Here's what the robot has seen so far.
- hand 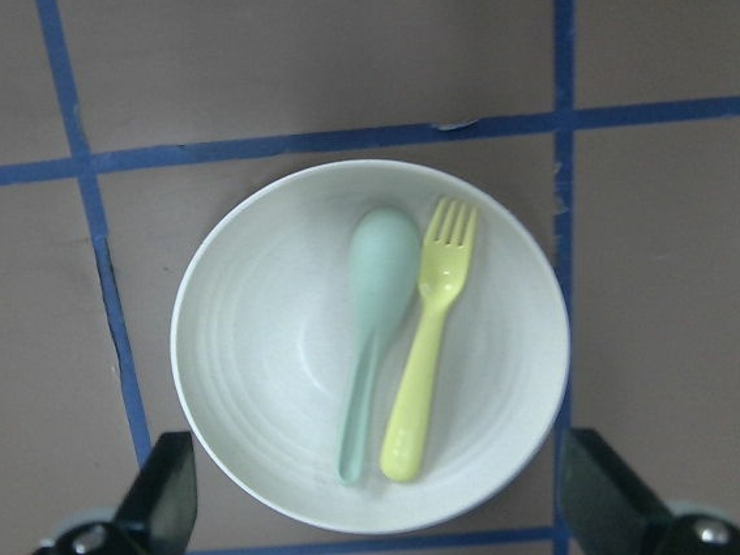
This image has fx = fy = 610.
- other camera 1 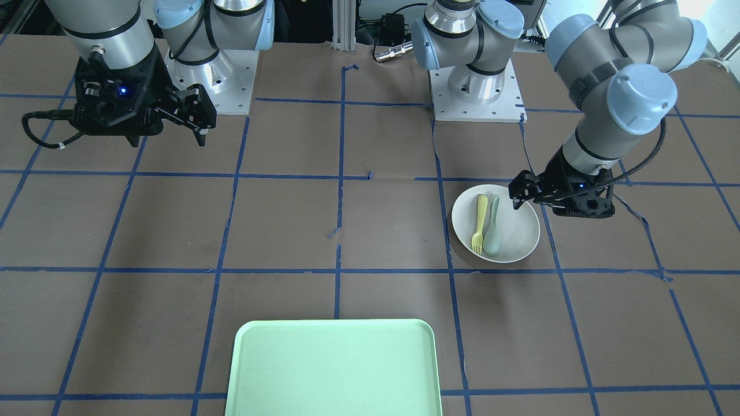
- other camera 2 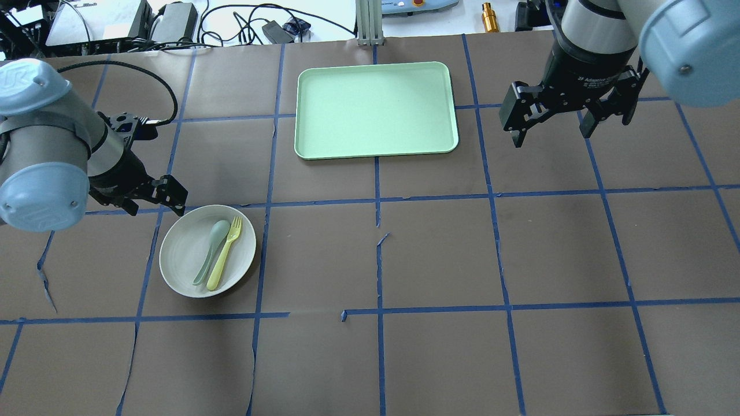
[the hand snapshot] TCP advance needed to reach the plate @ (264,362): 172 millimetres.
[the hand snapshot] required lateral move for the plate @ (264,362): Left.
